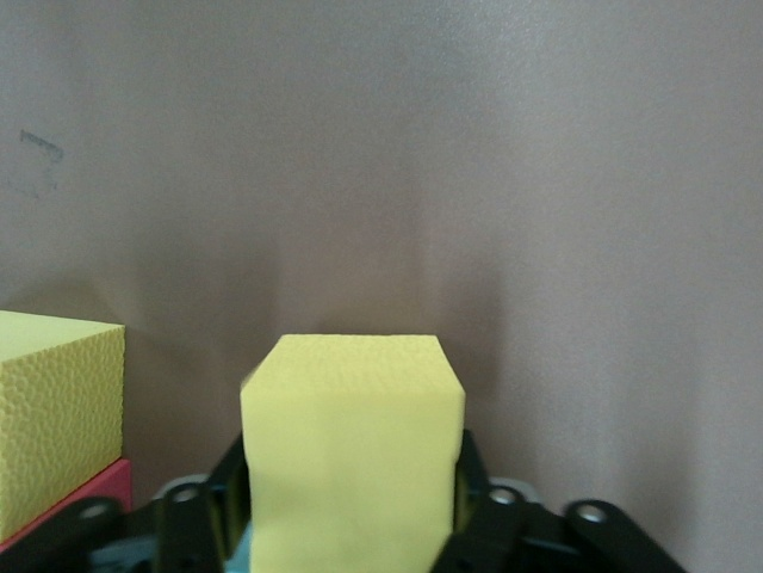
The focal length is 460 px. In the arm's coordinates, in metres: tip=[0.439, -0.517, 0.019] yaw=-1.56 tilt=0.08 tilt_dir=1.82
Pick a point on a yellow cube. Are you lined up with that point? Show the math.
Yellow cube: at (353, 460)
Spot straight below the gripper: (356, 466)
Gap right in the picture ≈ 0.005 m
Gap up in the picture ≈ 0.020 m
Picture right, in the arm's axes = (cos(yaw), sin(yaw)) = (cos(-1.56), sin(-1.56)) = (0.011, -1.000)
Picture up, in the arm's axes = (-sin(yaw), cos(yaw)) = (1.000, 0.011)
Move = gap right × picture right + gap up × picture up = 0.005 × (0.011, -1.000) + 0.020 × (1.000, 0.011) = (0.020, -0.005) m
Target = tip + move = (0.439, -0.517) + (0.020, -0.005) = (0.459, -0.522) m
Distance to move = √(0.020² + (-0.005)²) = 0.021 m
Lined up (within 0.02 m)? 0.021 ≥ 0.02, so no
